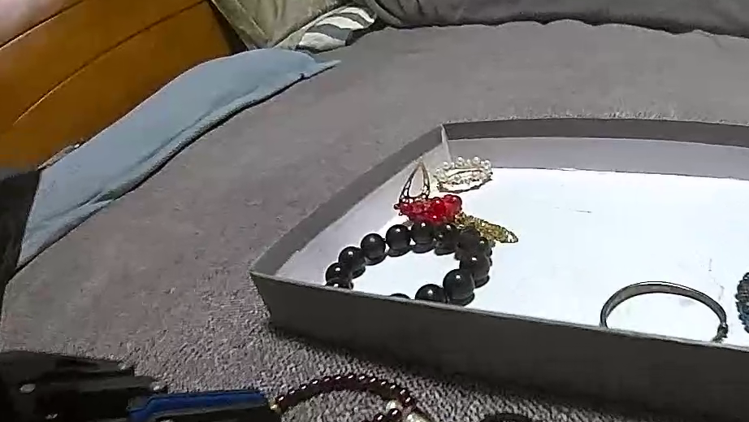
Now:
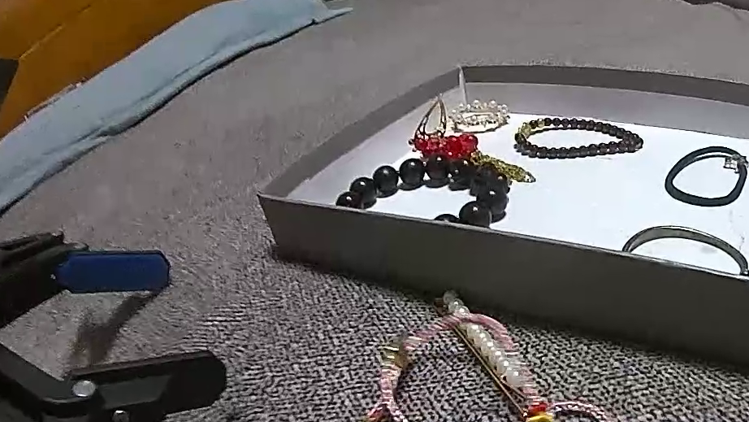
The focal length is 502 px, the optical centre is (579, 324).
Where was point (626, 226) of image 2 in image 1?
[605, 287]
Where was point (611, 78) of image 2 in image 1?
[588, 128]
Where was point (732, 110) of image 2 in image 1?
[710, 150]
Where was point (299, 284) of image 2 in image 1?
[295, 366]
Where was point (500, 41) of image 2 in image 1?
[483, 91]
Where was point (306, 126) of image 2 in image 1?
[297, 191]
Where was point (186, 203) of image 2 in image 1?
[185, 275]
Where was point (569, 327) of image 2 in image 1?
[549, 395]
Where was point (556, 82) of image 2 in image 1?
[535, 135]
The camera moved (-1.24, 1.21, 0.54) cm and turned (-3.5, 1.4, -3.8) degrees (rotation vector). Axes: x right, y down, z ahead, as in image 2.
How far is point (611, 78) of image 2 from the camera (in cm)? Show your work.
Same point in image 1: (588, 128)
Lens distortion: too large to triangulate
Estimated depth ≈ 29.0 cm
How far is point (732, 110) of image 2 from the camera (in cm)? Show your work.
Same point in image 1: (710, 150)
Lens distortion: too large to triangulate
Estimated depth ≈ 27.5 cm
